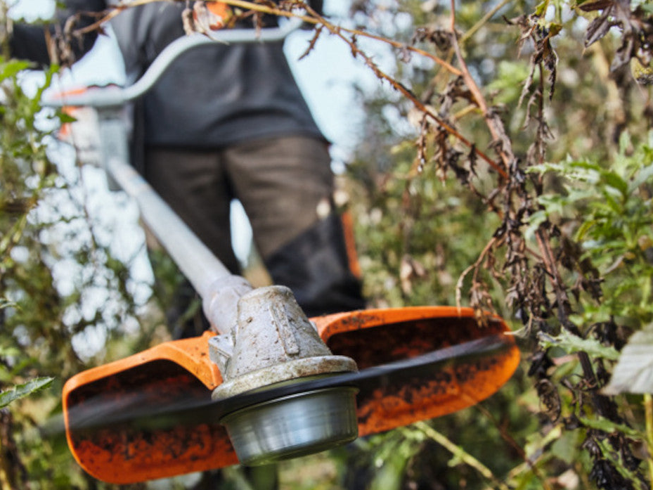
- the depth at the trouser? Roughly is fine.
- 1.9 m
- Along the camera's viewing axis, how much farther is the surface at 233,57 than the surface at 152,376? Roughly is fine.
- 0.7 m
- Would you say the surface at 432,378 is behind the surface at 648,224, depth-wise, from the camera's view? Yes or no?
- yes
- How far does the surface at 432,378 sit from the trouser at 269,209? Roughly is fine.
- 0.6 m
